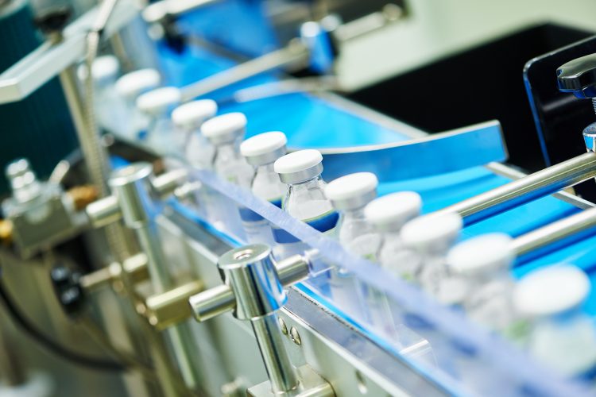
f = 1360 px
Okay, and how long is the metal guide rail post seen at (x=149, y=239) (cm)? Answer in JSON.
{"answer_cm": 9.6}
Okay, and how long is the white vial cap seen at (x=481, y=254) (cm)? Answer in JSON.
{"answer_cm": 1.9}
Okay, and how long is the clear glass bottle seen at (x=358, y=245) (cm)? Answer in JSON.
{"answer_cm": 4.7}
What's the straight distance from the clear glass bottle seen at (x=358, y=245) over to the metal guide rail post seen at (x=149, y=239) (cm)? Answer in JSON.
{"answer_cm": 16.7}
